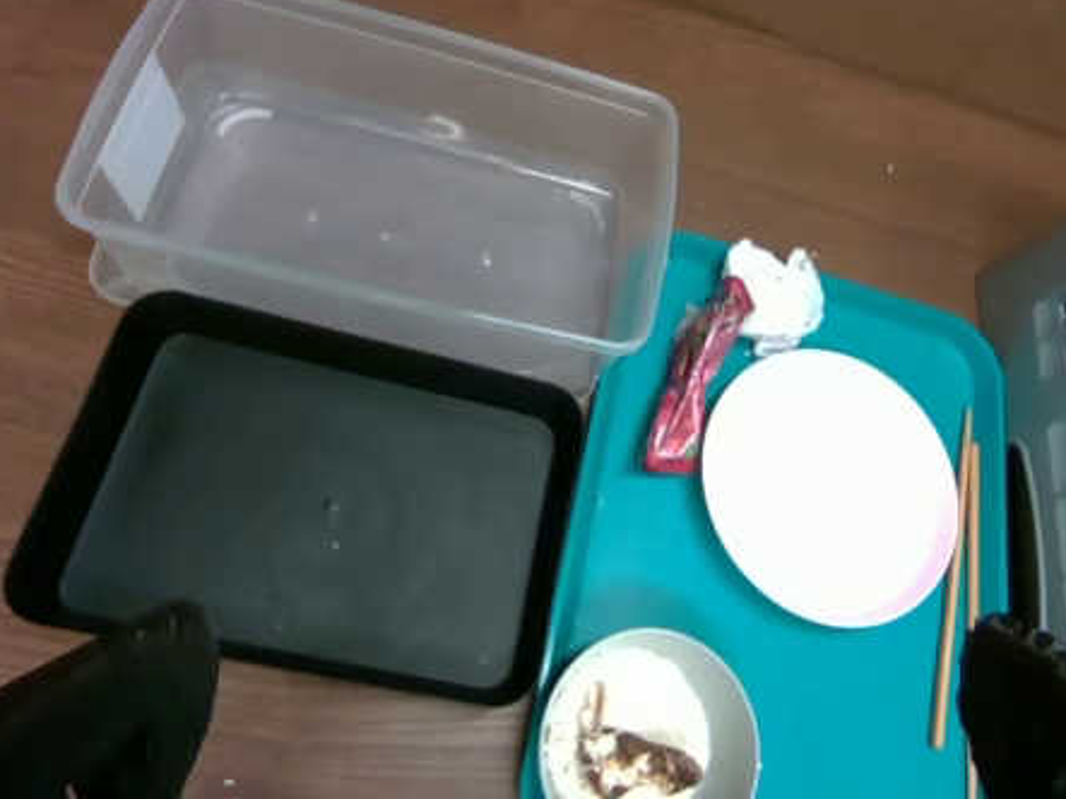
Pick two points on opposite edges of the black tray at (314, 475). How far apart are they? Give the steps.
Actual size ~ 27.2 cm
Edge pixels: (63, 448), (559, 546)
Size in the image = sqrt((559 - 63)**2 + (546 - 448)**2) = 506 px
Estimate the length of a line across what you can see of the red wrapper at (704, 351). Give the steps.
Actual size ~ 13.6 cm
Edge pixels: (662, 472), (730, 277)
Size in the image = sqrt((730 - 662)**2 + (472 - 277)**2) = 207 px
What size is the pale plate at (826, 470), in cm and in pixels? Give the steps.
Actual size ~ 18.5 cm
Edge pixels: (830, 352), (830, 624)
Size in the image = 624 - 352 = 272 px
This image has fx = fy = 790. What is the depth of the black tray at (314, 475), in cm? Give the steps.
Depth = focal length * actual size / size in the image = 790 * 27.2 / 506 = 42.5 cm
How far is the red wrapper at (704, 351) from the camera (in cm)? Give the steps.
Depth = focal length * actual size / size in the image = 790 * 13.6 / 207 = 51.9 cm
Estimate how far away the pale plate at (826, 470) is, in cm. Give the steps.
Depth = focal length * actual size / size in the image = 790 * 18.5 / 272 = 53.7 cm
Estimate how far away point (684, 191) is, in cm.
60.5
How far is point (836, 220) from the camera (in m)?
0.631
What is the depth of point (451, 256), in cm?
53.1
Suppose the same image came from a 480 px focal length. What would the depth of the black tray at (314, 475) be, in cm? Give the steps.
Depth = focal length * actual size / size in the image = 480 * 27.2 / 506 = 25.8 cm
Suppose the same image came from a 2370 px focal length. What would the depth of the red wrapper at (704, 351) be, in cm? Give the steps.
Depth = focal length * actual size / size in the image = 2370 * 13.6 / 207 = 155.7 cm
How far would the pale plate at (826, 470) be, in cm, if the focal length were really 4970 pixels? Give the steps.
Depth = focal length * actual size / size in the image = 4970 * 18.5 / 272 = 338.0 cm
